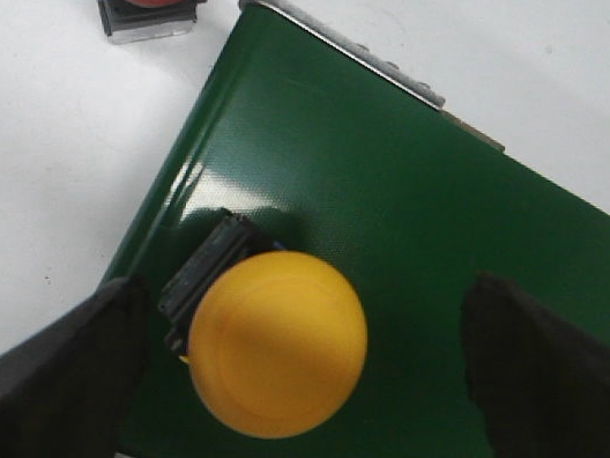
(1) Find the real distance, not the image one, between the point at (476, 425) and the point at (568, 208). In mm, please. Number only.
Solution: 92
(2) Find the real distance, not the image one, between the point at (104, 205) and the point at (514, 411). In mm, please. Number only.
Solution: 193
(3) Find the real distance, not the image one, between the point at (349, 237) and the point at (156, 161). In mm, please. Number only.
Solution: 98
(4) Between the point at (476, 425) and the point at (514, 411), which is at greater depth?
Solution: point at (476, 425)
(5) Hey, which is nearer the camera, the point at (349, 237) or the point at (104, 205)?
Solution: point at (349, 237)
